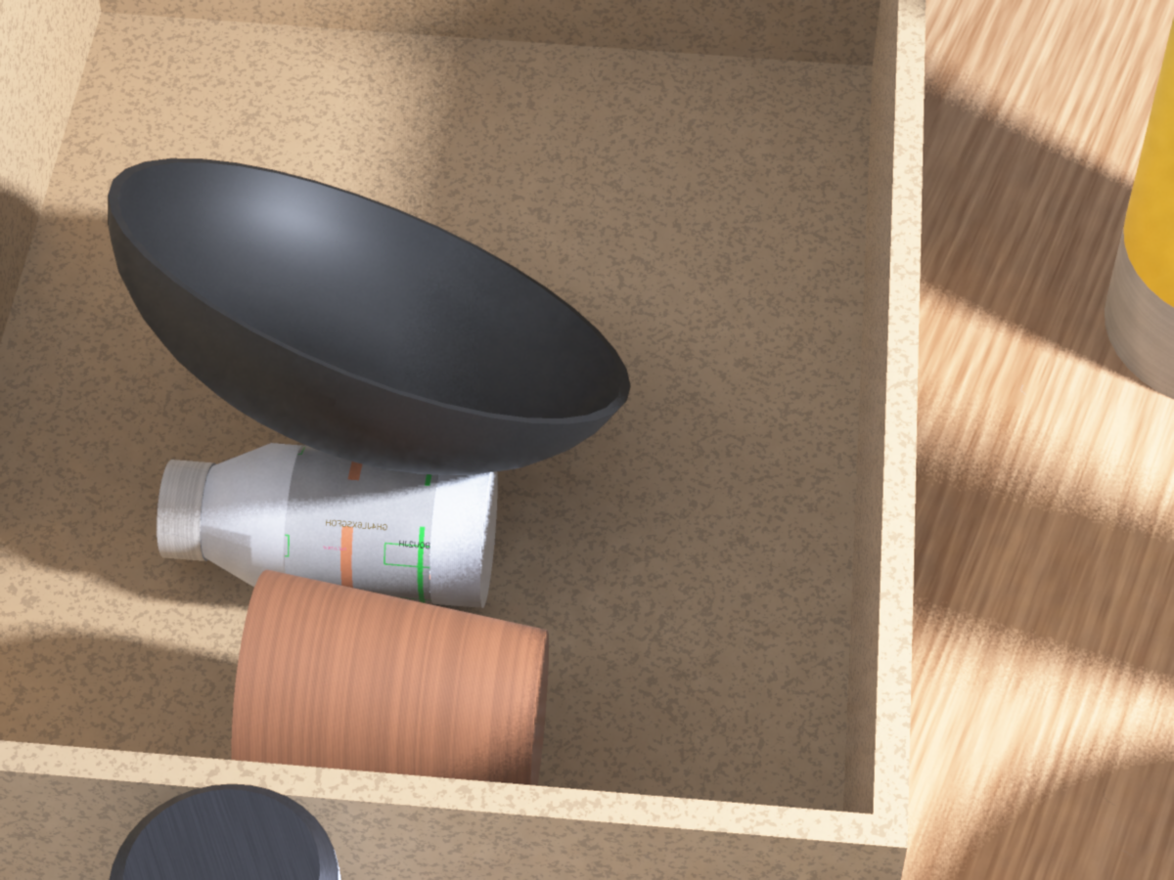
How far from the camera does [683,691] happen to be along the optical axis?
80.3 centimetres

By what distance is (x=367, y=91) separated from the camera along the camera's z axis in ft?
3.156

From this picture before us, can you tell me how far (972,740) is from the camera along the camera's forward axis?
0.796 m

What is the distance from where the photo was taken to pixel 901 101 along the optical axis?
794 mm

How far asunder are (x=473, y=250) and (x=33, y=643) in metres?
0.189

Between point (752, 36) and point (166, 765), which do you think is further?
point (752, 36)

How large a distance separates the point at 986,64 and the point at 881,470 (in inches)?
12.04

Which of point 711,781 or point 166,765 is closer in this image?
point 166,765

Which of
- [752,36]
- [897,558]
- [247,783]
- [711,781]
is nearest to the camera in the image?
[247,783]

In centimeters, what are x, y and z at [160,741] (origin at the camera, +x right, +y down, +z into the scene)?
(-12.6, 8.9, 79.1)

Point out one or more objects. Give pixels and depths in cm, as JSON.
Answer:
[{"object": "bowl", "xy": [357, 320], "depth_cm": 85.9}]

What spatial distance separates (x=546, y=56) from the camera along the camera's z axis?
0.974 metres

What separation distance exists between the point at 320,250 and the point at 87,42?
0.165 meters

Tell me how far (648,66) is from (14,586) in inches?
12.00

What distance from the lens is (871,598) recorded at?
720 mm

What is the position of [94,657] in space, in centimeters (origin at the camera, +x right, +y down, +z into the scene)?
(-14.9, 6.6, 80.9)

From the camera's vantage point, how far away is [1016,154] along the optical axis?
3.113 ft

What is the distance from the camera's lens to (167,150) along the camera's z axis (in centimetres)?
94.3
